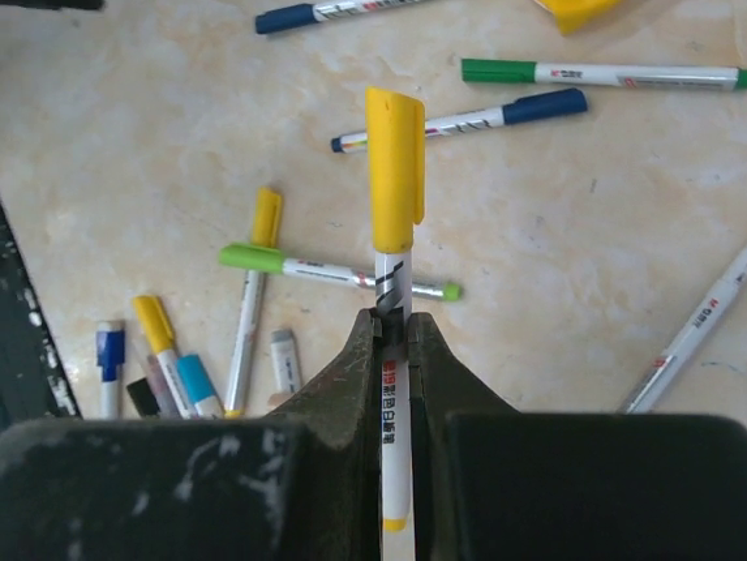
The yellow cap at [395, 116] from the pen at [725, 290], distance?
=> 18.6 centimetres
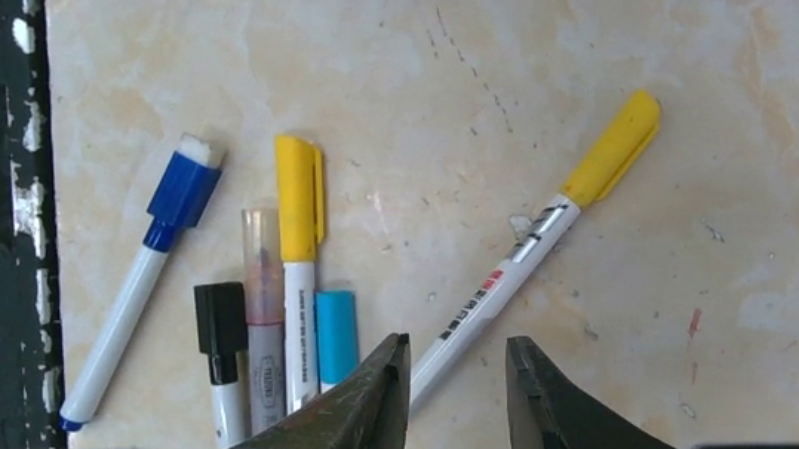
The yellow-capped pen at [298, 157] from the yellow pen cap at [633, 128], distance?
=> 10.9 centimetres
